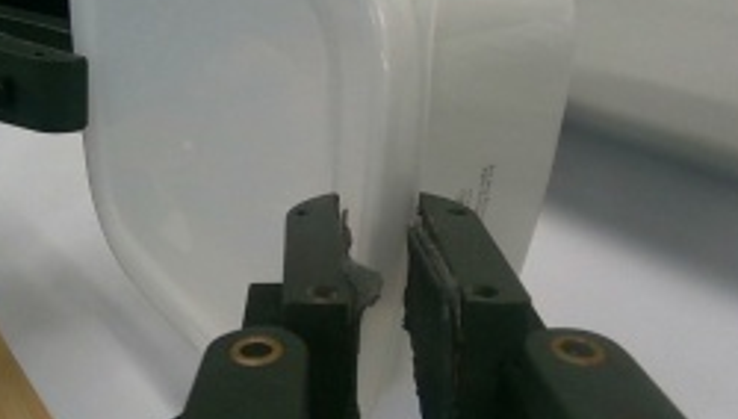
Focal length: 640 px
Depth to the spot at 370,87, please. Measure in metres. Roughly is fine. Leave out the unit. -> 0.10
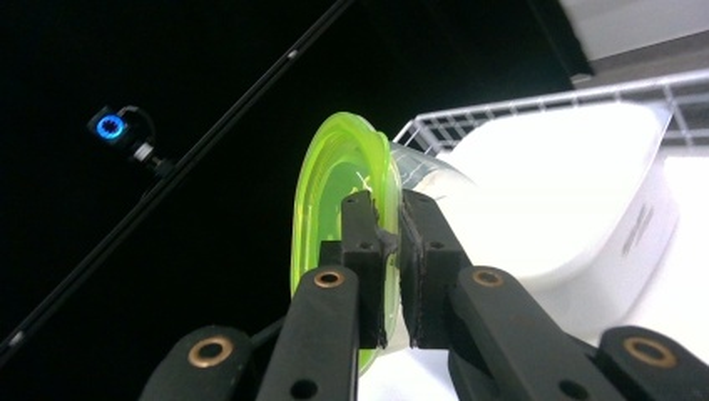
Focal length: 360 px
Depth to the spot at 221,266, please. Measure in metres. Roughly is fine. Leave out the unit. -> 1.14
